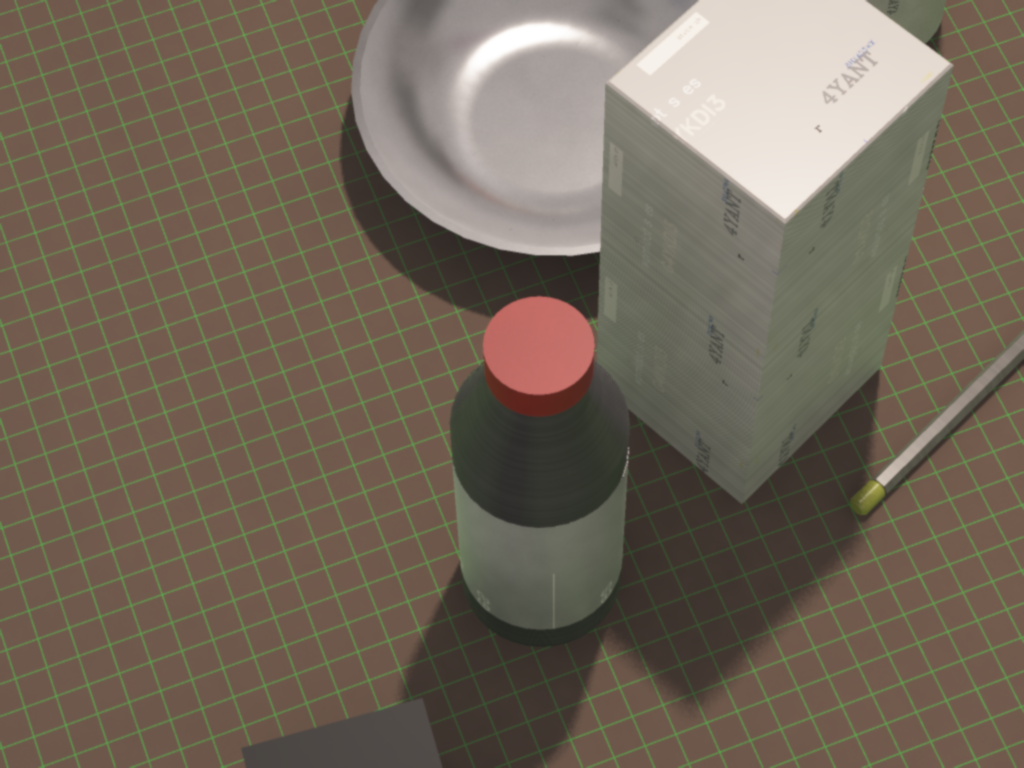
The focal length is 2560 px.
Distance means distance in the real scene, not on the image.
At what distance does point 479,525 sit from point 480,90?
0.708 ft

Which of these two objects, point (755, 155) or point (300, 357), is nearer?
point (755, 155)

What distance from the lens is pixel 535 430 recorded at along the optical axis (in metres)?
0.701

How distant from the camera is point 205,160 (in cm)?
90.1

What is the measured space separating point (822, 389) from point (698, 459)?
4.8cm

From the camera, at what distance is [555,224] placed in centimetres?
87.8

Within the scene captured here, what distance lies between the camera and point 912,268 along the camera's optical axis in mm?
876

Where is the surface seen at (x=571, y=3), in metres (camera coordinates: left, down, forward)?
(-0.021, -0.137, 0.919)

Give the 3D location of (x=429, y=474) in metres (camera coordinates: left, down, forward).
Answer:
(0.027, 0.030, 0.843)

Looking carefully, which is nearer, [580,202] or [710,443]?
[710,443]

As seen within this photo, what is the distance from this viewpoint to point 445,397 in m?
0.856

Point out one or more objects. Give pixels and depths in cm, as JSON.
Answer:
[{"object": "bowl", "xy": [499, 110], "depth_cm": 90.4}, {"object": "bottle", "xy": [540, 477], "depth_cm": 71.2}]

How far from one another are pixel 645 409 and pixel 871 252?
0.372 ft

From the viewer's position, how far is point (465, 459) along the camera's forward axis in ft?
2.372

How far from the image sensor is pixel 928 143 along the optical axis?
73.1cm

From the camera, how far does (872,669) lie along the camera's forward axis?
31.86 inches

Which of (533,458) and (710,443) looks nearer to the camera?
(533,458)
